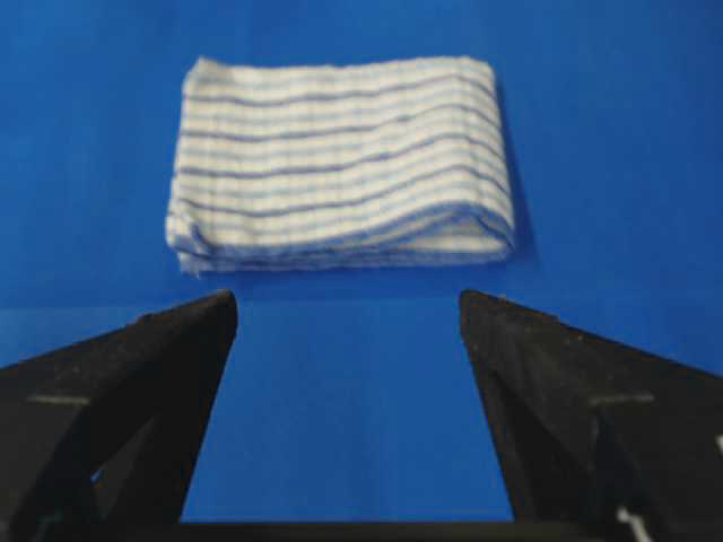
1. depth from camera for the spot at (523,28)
46.3 cm
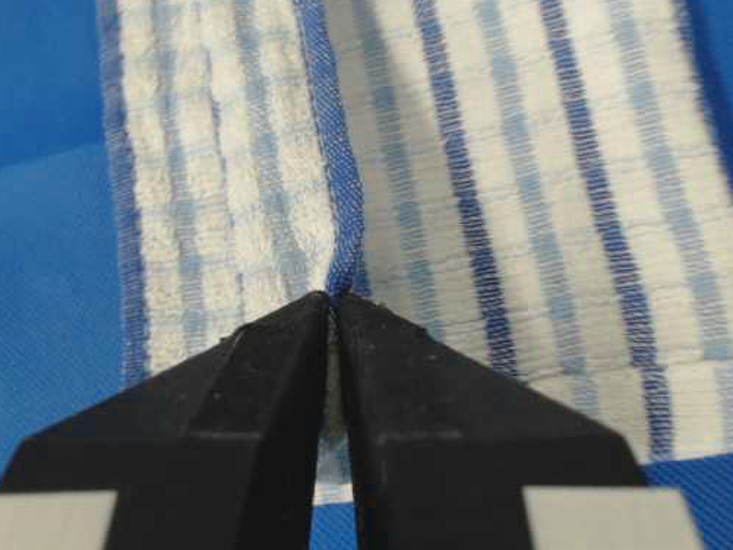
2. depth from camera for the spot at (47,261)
22.3 cm
